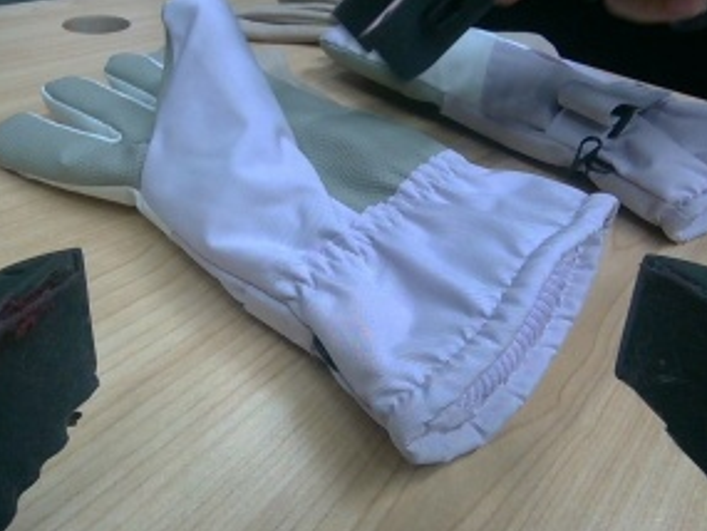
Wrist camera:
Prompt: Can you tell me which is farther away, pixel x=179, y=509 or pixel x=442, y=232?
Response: pixel x=442, y=232

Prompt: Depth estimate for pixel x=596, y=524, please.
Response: 13.9 cm

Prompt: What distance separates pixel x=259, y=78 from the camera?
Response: 19.2 cm

